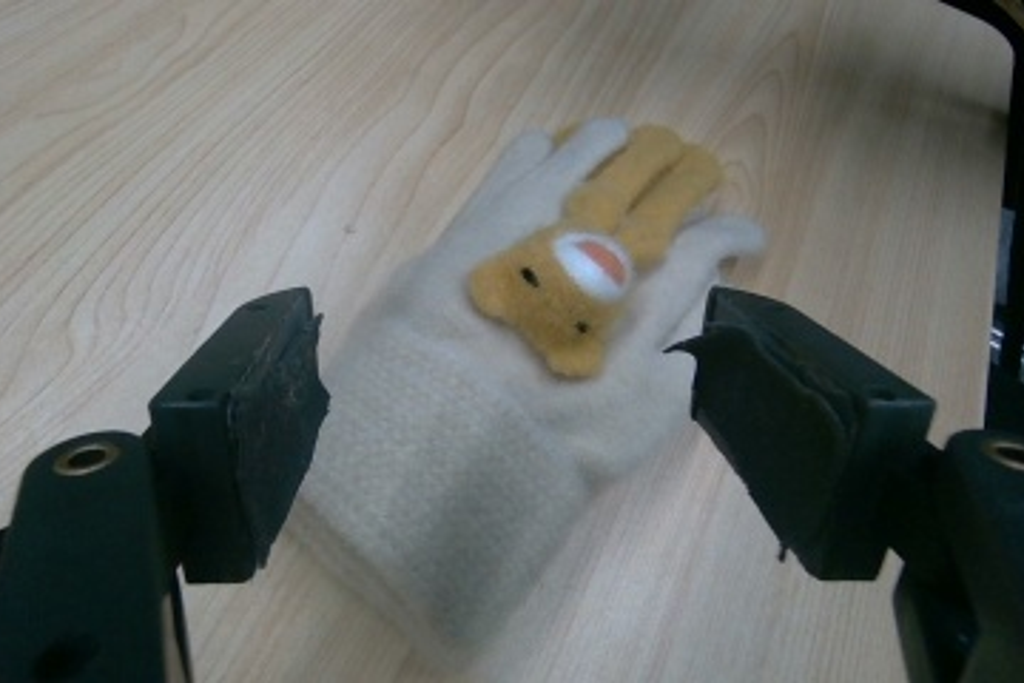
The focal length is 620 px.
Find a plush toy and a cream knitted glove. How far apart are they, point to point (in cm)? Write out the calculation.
Plush toy: at (553, 286), depth ≈ 15.5 cm
Cream knitted glove: at (473, 448), depth ≈ 14.8 cm
Gap across the image ≈ 4.4 cm
Depth gap = 15.5 - 14.8 = 0.7 cm
Total distance = √(gap across the image² + depth gap²) = √(4.4² + 0.7²) = 4.5 cm
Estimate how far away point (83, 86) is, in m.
0.235
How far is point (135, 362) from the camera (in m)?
0.187
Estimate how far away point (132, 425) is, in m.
0.178
